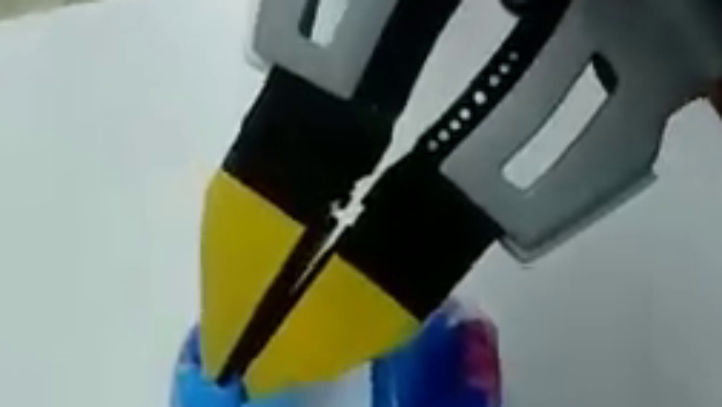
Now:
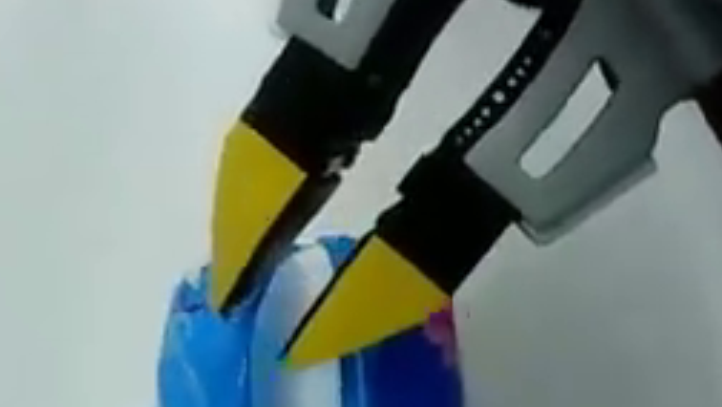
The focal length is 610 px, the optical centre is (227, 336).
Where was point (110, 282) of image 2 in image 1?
[126, 331]
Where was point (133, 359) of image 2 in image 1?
out of view
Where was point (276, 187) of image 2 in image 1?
[271, 242]
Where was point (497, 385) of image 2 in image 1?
out of view
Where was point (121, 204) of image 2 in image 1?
[136, 249]
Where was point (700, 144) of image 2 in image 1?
out of view
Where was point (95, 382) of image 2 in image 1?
out of view
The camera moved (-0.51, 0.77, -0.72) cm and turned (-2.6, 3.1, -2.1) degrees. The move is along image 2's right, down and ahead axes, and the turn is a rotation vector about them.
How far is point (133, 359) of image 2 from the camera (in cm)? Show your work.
Match in image 1: out of view, so can't triangulate
Depth ≈ 23.2 cm
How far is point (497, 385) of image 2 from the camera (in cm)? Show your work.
Match in image 1: out of view, so can't triangulate
Depth ≈ 21.1 cm
